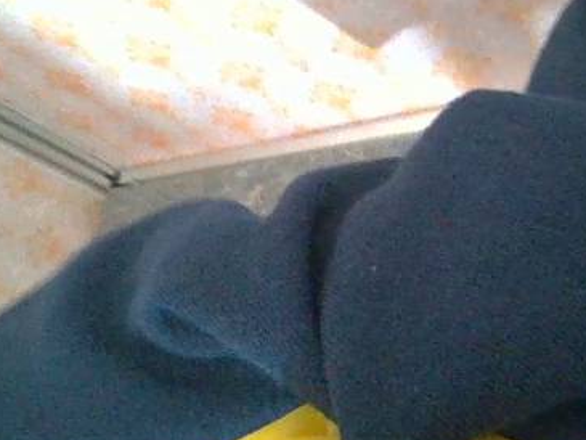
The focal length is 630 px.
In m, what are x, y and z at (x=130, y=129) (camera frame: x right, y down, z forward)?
(-0.198, -0.114, 0.810)

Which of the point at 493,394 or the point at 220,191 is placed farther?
the point at 220,191

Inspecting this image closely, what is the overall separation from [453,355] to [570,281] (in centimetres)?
1.9

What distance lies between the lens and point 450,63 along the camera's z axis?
550mm

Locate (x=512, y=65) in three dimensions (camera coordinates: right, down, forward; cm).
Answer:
(19.5, -13.8, 53.2)

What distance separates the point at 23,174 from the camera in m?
0.86

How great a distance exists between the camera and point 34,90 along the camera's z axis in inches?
30.35

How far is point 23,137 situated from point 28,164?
4.0 cm

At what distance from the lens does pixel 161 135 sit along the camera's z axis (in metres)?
0.81

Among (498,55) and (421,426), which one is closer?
(421,426)

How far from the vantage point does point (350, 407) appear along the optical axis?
71mm

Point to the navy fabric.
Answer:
(553,249)

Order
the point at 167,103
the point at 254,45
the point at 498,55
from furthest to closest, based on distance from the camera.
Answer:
the point at 167,103, the point at 254,45, the point at 498,55

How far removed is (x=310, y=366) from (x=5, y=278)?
0.84 m

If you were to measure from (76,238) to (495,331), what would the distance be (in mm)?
899

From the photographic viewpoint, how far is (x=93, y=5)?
59.6cm

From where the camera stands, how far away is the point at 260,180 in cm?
71.3

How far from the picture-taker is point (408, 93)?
1.987 feet
